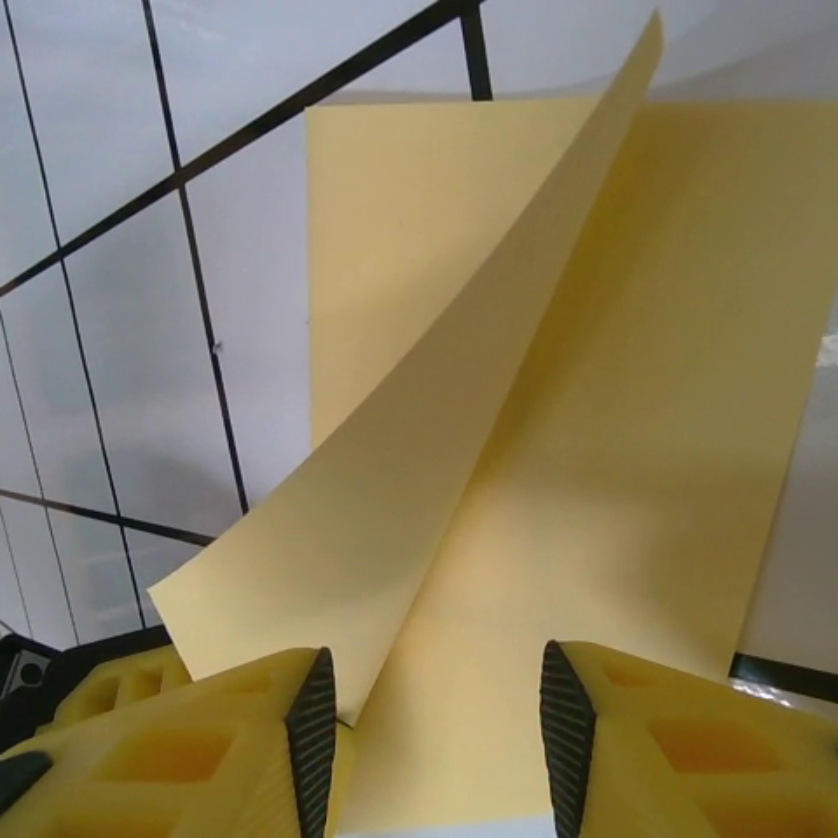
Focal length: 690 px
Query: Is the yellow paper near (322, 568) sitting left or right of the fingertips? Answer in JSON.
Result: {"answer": "left"}
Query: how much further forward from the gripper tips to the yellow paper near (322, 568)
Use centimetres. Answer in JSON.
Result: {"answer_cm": 4.7}
